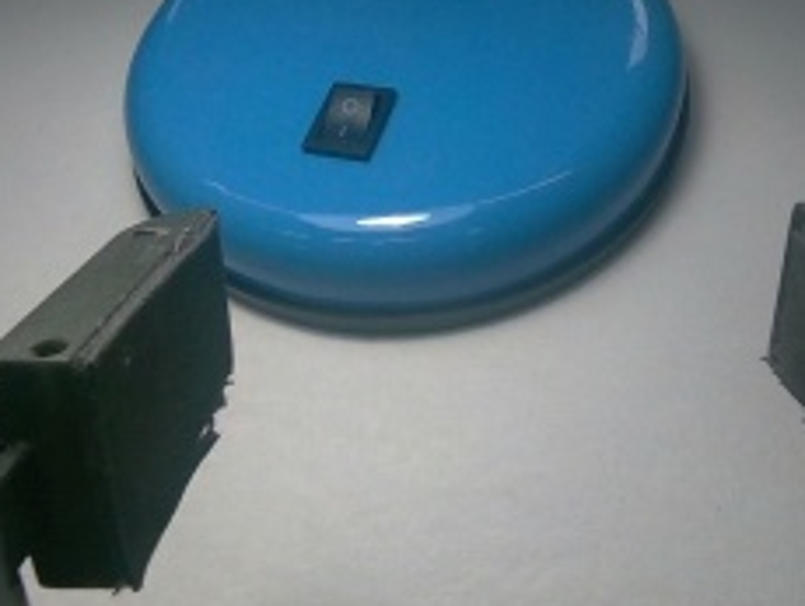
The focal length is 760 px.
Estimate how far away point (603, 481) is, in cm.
14.6
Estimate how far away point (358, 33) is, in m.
0.185
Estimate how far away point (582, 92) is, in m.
0.171
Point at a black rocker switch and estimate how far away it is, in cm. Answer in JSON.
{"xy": [348, 117], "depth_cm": 16.6}
